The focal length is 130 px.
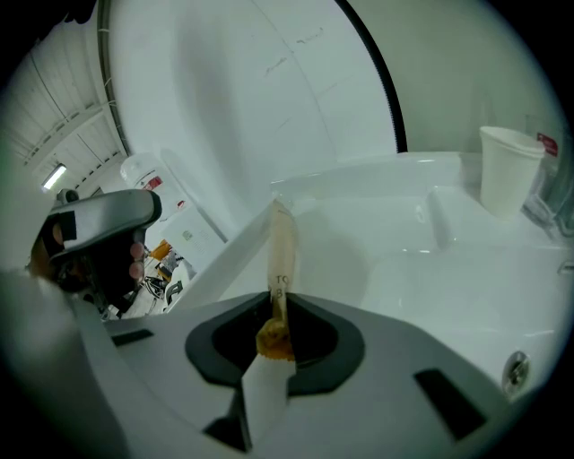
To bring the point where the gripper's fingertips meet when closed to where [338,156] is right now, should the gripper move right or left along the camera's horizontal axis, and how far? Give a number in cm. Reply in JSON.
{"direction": "right", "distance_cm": 9.5}

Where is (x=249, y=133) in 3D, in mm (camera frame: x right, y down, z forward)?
(-72, -207, 252)

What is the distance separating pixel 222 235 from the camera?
0.93m

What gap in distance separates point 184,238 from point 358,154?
0.95 m

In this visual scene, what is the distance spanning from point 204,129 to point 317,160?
1.136ft

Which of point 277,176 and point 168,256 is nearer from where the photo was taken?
point 277,176

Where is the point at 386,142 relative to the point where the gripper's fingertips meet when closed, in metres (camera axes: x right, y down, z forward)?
(0.145, -0.170, 0.031)

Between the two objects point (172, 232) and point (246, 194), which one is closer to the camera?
point (246, 194)

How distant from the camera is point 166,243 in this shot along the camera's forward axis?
116.5 centimetres

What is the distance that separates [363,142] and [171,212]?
3.352 feet

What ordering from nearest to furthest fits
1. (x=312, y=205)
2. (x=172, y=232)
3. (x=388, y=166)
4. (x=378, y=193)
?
1. (x=388, y=166)
2. (x=378, y=193)
3. (x=312, y=205)
4. (x=172, y=232)

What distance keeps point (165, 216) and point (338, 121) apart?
3.358ft

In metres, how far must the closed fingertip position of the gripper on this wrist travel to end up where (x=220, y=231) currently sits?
0.92

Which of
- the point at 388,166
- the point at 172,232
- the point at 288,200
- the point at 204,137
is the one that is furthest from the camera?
the point at 172,232

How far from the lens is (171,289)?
0.85 metres

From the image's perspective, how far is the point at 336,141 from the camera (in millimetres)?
178

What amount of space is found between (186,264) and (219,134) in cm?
96.1

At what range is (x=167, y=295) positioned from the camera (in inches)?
32.26

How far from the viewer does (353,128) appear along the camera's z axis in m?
0.15

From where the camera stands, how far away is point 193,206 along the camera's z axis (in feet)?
2.57

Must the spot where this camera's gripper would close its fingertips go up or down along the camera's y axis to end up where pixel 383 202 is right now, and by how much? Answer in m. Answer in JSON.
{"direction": "up", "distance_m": 0.091}

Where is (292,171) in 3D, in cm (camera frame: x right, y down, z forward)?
(1.9, -11.8, 26.5)

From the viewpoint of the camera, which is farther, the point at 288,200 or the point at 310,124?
the point at 288,200

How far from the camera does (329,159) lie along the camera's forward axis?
0.671ft

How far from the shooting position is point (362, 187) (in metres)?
0.18

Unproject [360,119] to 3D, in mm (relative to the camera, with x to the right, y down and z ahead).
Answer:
(103, -147, 138)

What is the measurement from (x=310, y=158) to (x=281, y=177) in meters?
0.09
